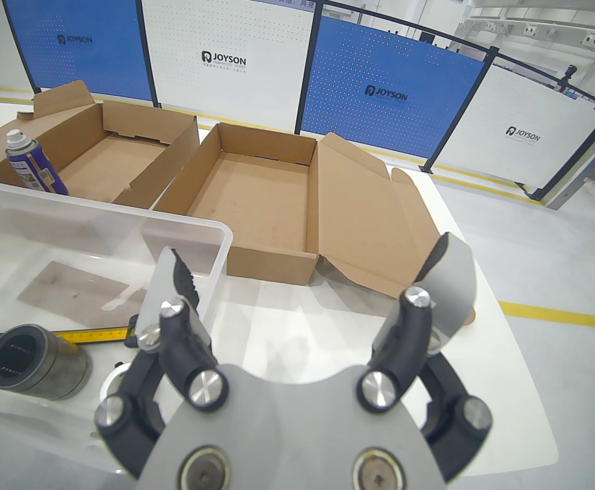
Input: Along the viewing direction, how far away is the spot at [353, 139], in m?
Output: The scene depth at the spot at [353, 139] is 2.34 m.
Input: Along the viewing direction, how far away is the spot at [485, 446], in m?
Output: The scene depth at the spot at [485, 446] is 0.23 m.
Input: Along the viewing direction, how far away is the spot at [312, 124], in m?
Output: The scene depth at the spot at [312, 124] is 2.28 m.
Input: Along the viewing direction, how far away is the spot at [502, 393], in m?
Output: The scene depth at the spot at [502, 393] is 0.27 m.
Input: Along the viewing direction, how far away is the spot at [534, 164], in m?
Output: The scene depth at the spot at [534, 164] is 2.27 m.
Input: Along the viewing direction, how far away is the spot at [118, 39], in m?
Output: The scene depth at the spot at [118, 39] is 1.82 m.
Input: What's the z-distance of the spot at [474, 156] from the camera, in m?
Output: The estimated depth of the spot at [474, 156] from the camera is 2.30 m.
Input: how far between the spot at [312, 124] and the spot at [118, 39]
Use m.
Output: A straight line from the spot at [312, 124] to the spot at [118, 39] would be 1.97 m long.
